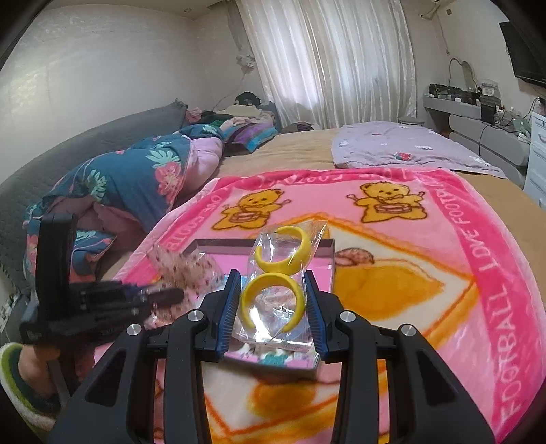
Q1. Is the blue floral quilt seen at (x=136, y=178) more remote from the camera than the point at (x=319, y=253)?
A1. yes

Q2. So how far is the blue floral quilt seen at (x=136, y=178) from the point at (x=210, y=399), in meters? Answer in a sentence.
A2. The Euclidean distance from the blue floral quilt seen at (x=136, y=178) to the point at (x=210, y=399) measures 0.603 m.

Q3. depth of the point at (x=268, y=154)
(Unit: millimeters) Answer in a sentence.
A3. In this image, the depth of the point at (x=268, y=154) is roughly 1144 mm.

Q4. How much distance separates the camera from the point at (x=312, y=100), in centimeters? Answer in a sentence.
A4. The camera is separated from the point at (x=312, y=100) by 226.7 cm.

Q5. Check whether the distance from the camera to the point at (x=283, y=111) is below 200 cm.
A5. no

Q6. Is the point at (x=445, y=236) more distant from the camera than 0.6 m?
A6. no

